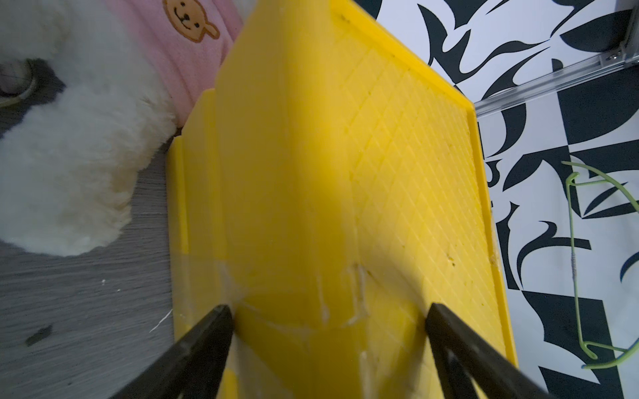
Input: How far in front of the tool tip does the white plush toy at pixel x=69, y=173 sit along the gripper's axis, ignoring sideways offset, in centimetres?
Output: Roughly 5.9cm.
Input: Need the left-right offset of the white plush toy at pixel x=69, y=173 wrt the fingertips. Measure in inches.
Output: 5.9in to the left.
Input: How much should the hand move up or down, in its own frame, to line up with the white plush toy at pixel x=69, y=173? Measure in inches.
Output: 1.5in up.
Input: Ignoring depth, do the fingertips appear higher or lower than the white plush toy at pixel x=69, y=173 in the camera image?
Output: Lower.
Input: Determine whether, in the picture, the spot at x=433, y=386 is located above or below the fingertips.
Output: Below.
